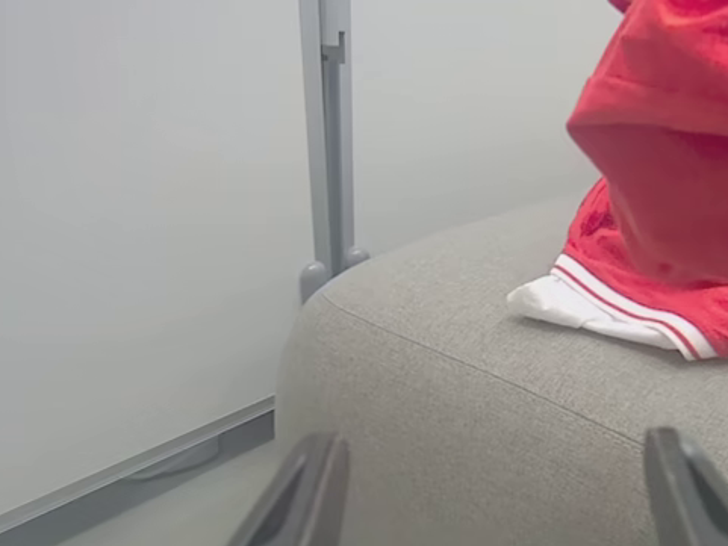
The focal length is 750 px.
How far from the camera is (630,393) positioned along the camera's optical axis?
437 millimetres

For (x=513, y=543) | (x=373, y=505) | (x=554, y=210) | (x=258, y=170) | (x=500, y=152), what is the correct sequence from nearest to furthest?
(x=513, y=543)
(x=373, y=505)
(x=554, y=210)
(x=258, y=170)
(x=500, y=152)

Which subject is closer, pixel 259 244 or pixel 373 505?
pixel 373 505

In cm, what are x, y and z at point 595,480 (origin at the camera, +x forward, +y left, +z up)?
(42.1, -13.7, -12.4)

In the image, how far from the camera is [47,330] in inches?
30.30

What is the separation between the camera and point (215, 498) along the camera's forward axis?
0.878 meters

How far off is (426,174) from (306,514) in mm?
1002

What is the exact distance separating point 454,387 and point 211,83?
1.499 ft

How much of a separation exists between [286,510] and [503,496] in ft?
1.343

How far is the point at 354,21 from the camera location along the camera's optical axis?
2.978ft

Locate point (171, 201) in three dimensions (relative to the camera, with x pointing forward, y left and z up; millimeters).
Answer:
(820, 192, 71)

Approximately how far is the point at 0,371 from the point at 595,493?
57.3 cm

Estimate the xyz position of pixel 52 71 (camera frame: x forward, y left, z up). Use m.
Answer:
(0.702, 0.260, 0.169)

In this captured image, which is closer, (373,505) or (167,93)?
(373,505)

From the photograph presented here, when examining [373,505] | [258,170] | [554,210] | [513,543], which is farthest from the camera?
[258,170]

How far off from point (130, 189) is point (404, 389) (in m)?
0.391

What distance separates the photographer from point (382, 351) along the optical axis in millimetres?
559

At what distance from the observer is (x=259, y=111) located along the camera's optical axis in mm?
861

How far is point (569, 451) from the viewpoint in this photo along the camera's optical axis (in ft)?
1.431

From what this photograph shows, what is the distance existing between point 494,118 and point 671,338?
0.734 meters

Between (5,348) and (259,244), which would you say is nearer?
(5,348)

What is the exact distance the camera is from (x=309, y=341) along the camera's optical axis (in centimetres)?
62.2

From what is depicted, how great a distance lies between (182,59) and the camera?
0.781m
